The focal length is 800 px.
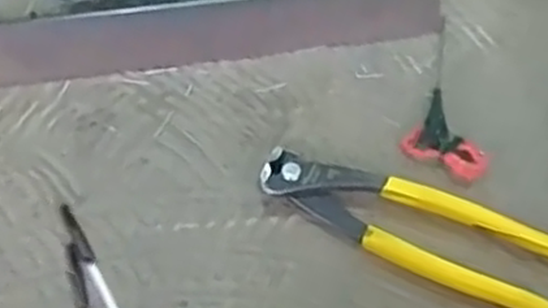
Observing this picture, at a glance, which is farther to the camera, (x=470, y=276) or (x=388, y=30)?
(x=388, y=30)

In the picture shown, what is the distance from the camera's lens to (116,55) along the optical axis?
0.47m

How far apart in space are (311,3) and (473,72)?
10.5 cm

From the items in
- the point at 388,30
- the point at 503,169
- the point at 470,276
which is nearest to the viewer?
the point at 470,276

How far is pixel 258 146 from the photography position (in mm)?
440

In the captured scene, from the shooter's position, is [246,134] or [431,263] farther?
[246,134]

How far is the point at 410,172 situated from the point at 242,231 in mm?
97

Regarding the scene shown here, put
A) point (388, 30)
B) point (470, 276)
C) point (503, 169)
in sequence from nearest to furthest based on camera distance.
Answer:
point (470, 276), point (503, 169), point (388, 30)

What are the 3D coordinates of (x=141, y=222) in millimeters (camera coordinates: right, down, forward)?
(-68, 35, 413)

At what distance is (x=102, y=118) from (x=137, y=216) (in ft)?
0.22

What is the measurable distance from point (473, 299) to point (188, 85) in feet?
0.65

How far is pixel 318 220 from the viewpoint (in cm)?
40.9

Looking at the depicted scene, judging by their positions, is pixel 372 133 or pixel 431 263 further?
pixel 372 133

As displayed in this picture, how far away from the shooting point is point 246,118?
1.475 ft

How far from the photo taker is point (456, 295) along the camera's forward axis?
0.39m

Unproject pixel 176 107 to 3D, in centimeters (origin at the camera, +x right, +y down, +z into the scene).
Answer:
(-5.5, -2.7, 45.3)

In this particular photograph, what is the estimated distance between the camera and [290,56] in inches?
18.82

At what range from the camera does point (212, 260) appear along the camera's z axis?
0.40 meters

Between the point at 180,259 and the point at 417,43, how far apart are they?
0.649 ft

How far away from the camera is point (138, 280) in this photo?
39.4cm

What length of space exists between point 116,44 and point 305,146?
0.13 meters

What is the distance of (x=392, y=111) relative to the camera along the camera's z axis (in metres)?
0.46

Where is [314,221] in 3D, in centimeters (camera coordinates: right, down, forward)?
(2.1, 3.5, 41.1)
